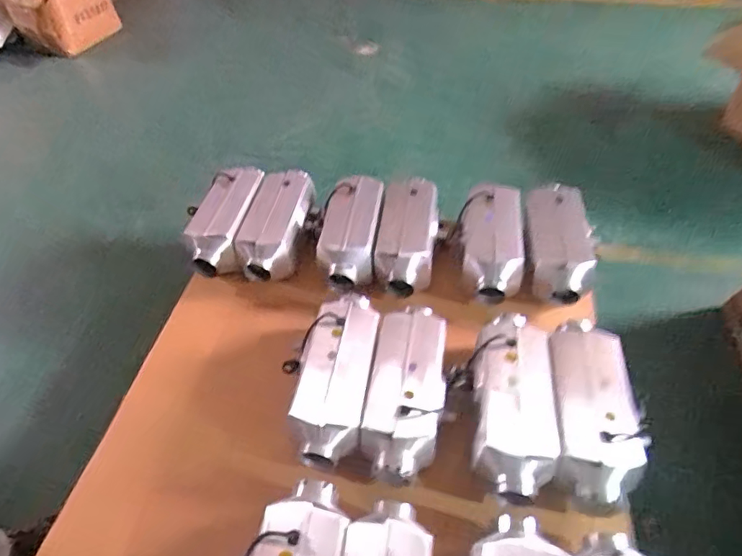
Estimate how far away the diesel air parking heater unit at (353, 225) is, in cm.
132.2
